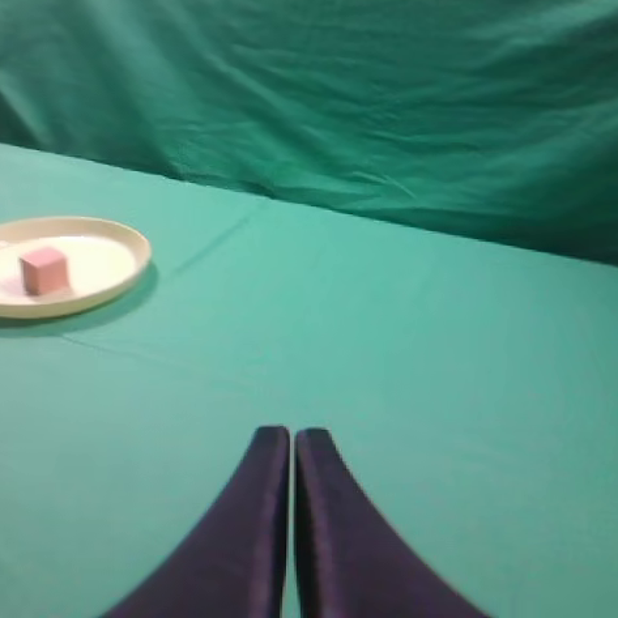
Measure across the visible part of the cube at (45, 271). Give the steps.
Real span ≈ 4.0 cm
Edges: (21, 274), (67, 269)
Span in the image = √((67 − 21)² + (274 − 269)²) = 46 px
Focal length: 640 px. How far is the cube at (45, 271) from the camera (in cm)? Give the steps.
Depth = focal length × real span ÷ span in the image = 640 × 4.0 ÷ 46 = 55.7 cm
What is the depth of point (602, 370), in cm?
50.1
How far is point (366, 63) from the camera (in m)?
0.722
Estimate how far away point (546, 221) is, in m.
0.692
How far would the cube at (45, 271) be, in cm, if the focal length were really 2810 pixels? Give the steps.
Depth = focal length × real span ÷ span in the image = 2810 × 4.0 ÷ 46 = 244.3 cm
